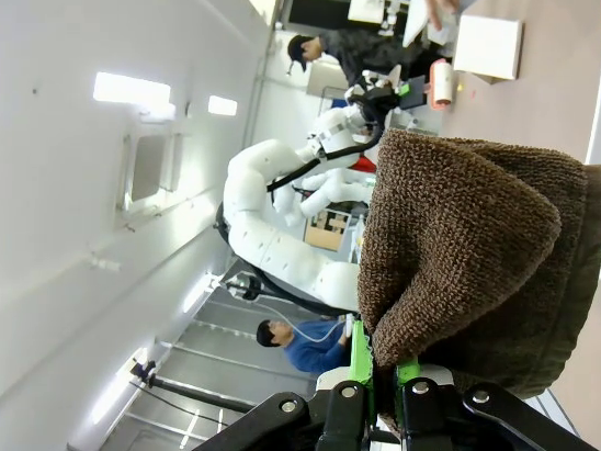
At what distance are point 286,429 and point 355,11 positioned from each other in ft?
16.680

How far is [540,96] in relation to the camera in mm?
476

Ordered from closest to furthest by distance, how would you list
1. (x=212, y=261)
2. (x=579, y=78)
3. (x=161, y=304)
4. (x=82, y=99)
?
(x=579, y=78) < (x=82, y=99) < (x=161, y=304) < (x=212, y=261)

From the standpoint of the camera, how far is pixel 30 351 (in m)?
1.963

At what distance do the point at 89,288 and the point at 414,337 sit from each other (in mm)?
2971

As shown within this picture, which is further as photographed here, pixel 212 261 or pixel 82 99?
pixel 212 261

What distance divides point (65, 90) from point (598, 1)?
2334 millimetres

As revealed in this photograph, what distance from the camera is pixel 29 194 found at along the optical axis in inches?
70.84

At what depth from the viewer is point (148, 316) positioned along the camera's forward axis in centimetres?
373.3

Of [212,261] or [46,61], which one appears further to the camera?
[212,261]

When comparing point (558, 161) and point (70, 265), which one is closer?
point (558, 161)

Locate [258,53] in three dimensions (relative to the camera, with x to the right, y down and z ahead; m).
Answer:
(-0.616, -2.498, 5.435)

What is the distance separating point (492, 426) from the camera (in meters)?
0.083

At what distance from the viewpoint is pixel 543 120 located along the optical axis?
1.521ft

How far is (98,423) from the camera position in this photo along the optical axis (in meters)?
2.785

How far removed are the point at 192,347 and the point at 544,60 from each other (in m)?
4.447

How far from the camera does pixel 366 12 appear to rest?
4352mm

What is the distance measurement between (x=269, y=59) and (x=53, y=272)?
4.585 meters

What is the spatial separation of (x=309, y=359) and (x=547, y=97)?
9.385 ft

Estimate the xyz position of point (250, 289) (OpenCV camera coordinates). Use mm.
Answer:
(-311, 395, 2458)

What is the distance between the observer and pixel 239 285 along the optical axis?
2.466 meters

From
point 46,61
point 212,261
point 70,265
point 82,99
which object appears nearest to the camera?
point 46,61

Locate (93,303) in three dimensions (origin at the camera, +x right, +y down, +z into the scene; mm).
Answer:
(-1547, 579, 2690)
